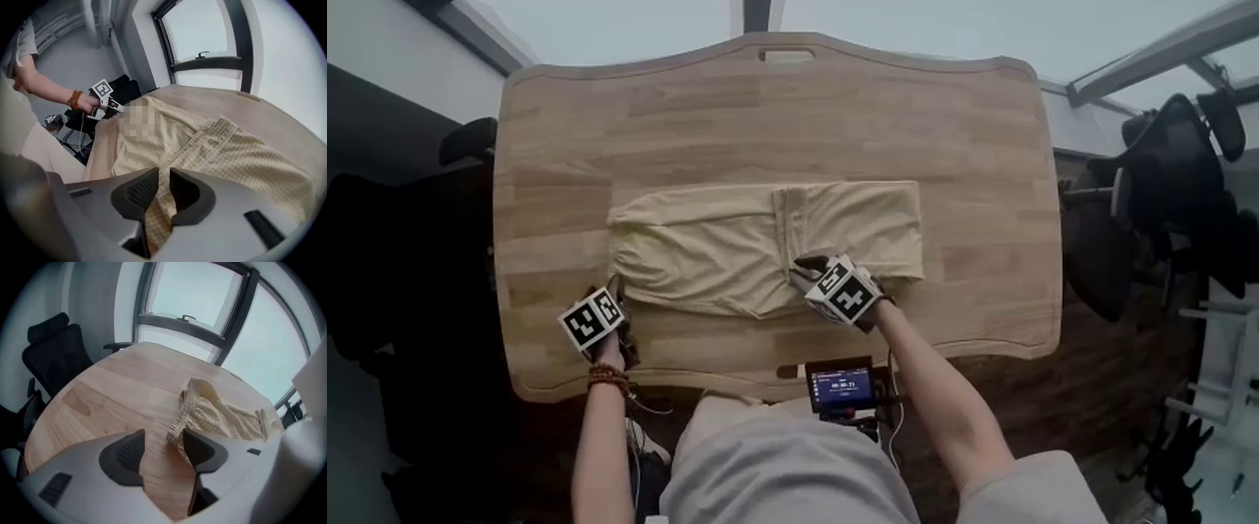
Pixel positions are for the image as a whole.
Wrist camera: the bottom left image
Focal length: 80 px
Query: Out of the surface at (101, 394) and the ribbed waistband near (180, 415), which one is the farther away?
Result: The surface at (101, 394).
Query: How far apart are the ribbed waistband near (180, 415) and the surface at (177, 363) in real space, point to point? Roughly is fine.
Result: 10in.
Query: How much farther from the viewer is the surface at (231, 367) than the surface at (135, 427)? Roughly is fine.
Result: 22in.
